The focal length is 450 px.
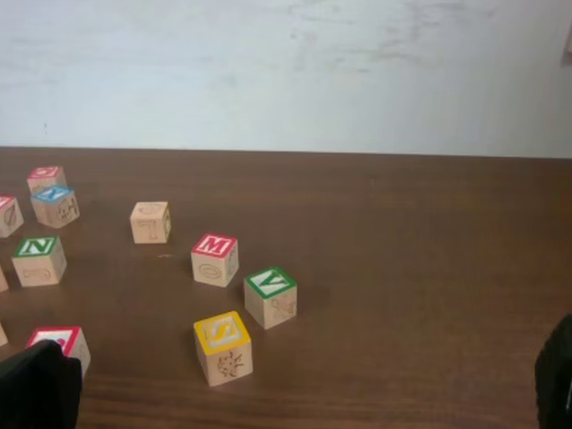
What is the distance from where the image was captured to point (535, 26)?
0.535 meters

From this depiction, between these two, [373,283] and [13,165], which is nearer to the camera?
[373,283]

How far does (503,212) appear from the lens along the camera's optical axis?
1.614ft

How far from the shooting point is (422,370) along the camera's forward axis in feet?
1.007

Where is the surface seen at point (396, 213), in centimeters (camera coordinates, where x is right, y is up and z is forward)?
(12.0, 0.1, 48.6)

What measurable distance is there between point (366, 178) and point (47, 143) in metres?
0.453

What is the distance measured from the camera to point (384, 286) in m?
0.382

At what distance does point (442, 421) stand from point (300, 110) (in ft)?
1.396

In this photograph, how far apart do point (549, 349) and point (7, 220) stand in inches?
18.94

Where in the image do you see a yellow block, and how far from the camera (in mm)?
(222, 347), 286 mm

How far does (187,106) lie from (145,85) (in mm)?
61

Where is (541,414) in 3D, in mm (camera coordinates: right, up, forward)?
(53, -41, 92)

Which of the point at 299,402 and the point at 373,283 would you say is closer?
the point at 299,402

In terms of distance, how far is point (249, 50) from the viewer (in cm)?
56.0

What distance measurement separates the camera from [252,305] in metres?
0.346

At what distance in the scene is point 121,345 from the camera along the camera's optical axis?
32.3 centimetres

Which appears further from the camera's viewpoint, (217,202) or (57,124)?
(57,124)

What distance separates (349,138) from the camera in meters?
0.615
